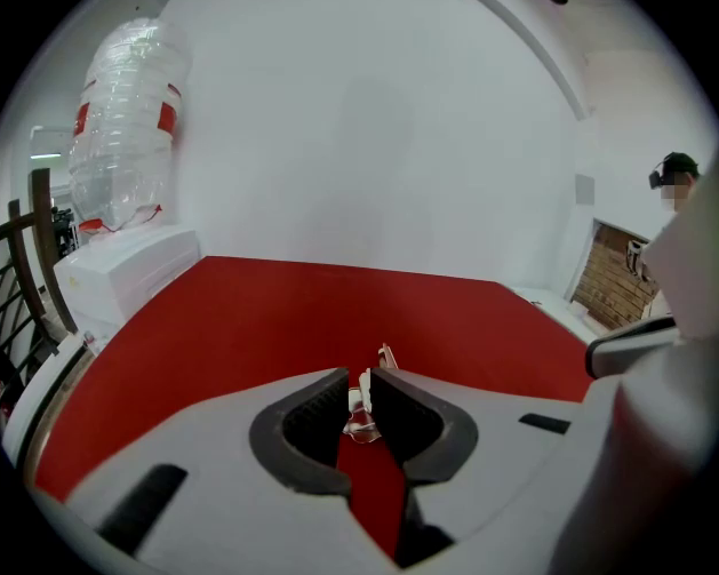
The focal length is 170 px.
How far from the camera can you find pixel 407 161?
16.31 inches

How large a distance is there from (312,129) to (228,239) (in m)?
0.36

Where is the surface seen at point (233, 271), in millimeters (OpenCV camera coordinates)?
(-298, -37, 354)

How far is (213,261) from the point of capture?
377mm

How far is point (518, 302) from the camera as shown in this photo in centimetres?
54.5

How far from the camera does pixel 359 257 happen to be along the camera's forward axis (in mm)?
517

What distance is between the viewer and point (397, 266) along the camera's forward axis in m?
0.56

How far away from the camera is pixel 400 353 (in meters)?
0.24

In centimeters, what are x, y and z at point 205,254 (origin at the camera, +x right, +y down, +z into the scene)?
(-44.1, -9.4, 39.0)

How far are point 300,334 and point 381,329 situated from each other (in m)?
0.13

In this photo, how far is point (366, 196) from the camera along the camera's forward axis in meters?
0.44

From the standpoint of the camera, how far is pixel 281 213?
406 millimetres

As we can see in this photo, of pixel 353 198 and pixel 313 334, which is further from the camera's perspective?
pixel 353 198

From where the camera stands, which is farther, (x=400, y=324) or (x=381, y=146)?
(x=381, y=146)

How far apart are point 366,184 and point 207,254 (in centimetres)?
49.0

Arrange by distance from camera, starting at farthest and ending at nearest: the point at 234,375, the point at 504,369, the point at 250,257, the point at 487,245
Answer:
the point at 487,245 → the point at 250,257 → the point at 504,369 → the point at 234,375

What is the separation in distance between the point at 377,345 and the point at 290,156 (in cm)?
46.5
